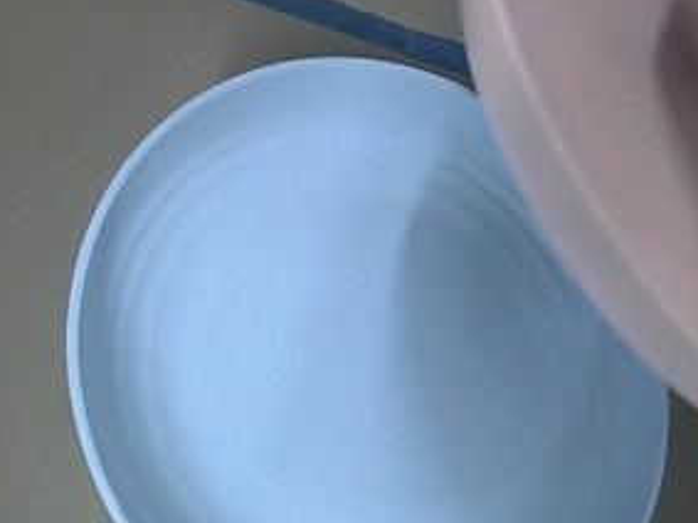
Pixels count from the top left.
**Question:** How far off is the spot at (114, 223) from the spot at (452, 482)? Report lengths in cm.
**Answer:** 14.7 cm

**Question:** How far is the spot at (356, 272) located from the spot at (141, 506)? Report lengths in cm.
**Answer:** 10.8 cm

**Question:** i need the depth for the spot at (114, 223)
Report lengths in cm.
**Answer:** 39.1 cm

